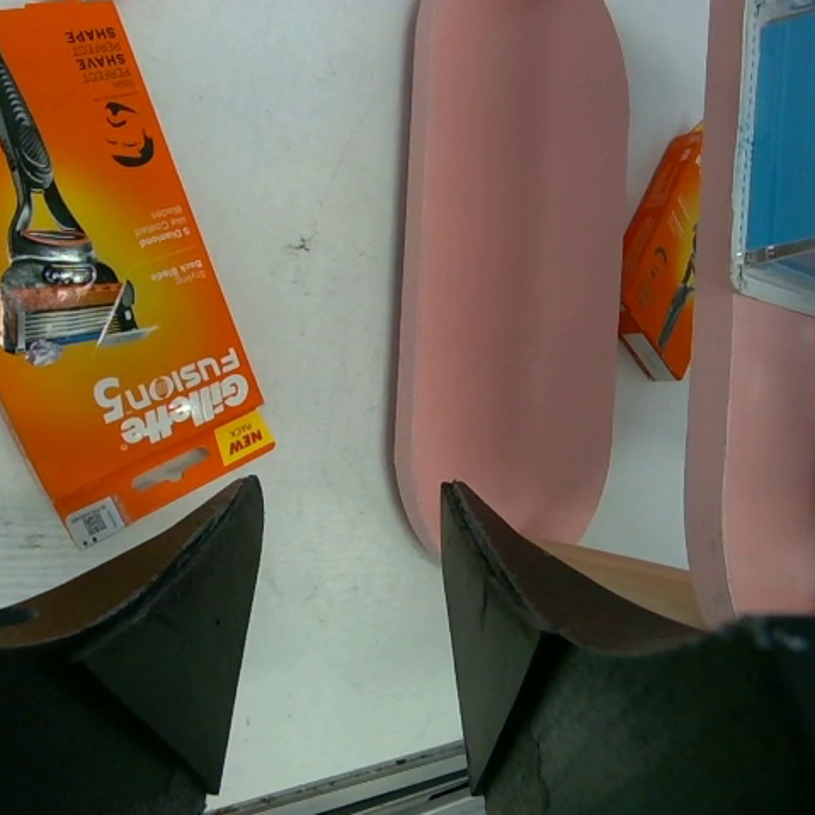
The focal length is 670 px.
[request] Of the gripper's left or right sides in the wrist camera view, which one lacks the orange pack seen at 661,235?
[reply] Left
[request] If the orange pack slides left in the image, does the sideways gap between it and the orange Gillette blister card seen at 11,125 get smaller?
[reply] Yes
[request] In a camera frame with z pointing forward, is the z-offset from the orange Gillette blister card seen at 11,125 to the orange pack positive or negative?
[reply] Positive
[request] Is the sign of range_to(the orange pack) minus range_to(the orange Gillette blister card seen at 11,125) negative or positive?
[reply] Positive
